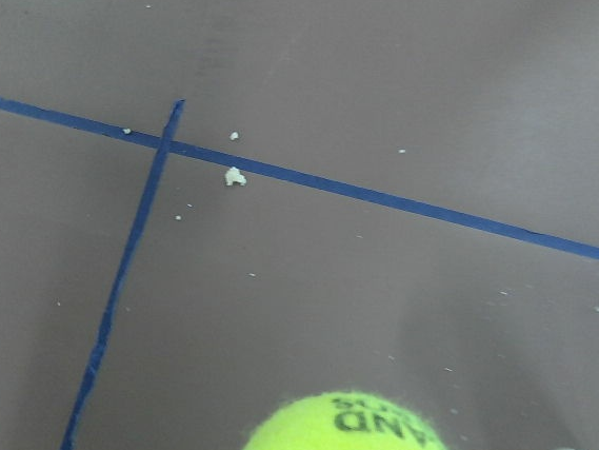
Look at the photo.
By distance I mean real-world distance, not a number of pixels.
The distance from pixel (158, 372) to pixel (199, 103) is 21 cm.
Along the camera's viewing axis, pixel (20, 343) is 37 cm out.
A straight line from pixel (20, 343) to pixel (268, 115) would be 26 cm long.
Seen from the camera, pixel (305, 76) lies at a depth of 41 cm.
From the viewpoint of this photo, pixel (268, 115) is 40 cm away.
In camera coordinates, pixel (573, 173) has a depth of 40 cm.
